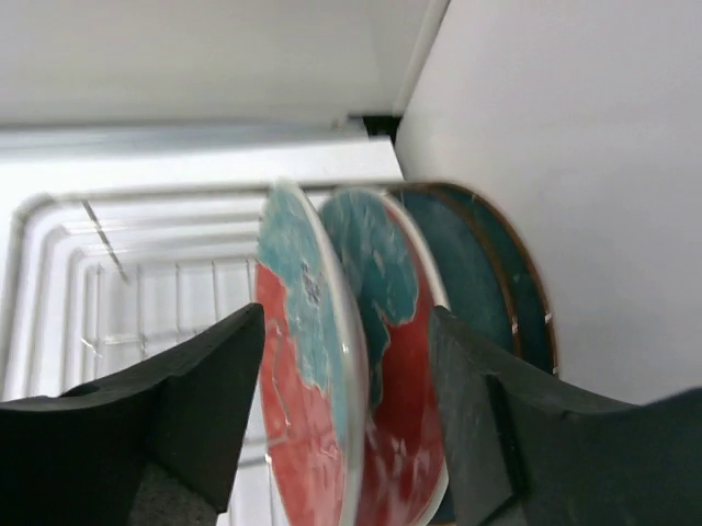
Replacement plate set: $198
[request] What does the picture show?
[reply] Two dark gripper fingers are positioned around red and blue plates standing upright in a wire rack, with darker green plates behind them.
[request] Does the spot at pixel (x=248, y=228) sit beyond the 67 cm mark from the camera?
[reply] no
[request] distance from camera to the spot at pixel (x=113, y=184) in cm? Just the number.
[reply] 41.4
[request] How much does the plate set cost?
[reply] $198
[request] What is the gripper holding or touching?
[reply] Its open fingers are on either side of upright plates, but it doesn't clearly hold any of them.
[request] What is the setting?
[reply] A wire dish rack beside a white wall
[request] What is the depth value of the dish rack at (x=110, y=285) in cm? Just the number.
[reply] 37.5
